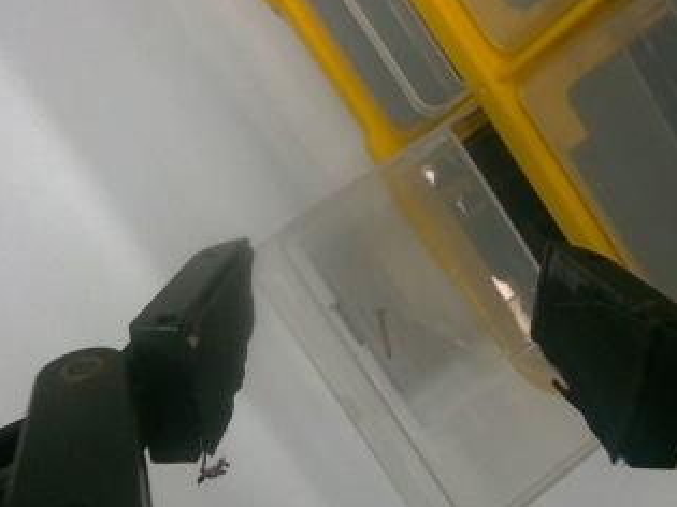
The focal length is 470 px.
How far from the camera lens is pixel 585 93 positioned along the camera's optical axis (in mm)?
137

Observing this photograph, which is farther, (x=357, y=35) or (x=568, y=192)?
(x=357, y=35)

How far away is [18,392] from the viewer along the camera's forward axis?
22.6cm

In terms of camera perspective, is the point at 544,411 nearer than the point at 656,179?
No

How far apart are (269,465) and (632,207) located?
0.665 feet

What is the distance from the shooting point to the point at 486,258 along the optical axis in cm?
23.1

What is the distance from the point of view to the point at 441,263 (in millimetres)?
253

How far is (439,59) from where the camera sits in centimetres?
14.9

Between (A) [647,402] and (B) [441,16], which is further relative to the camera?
(B) [441,16]

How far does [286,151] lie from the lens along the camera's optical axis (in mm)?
247

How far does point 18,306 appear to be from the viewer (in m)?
0.23

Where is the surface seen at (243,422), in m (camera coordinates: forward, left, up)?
(0.240, 0.048, -0.086)

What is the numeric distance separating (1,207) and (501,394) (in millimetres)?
276

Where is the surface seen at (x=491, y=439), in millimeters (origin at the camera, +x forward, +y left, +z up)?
(258, -85, -103)

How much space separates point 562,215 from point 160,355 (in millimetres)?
125

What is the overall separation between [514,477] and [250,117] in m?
0.24

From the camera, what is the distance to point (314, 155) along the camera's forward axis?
24.9cm

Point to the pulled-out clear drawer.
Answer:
(430, 359)
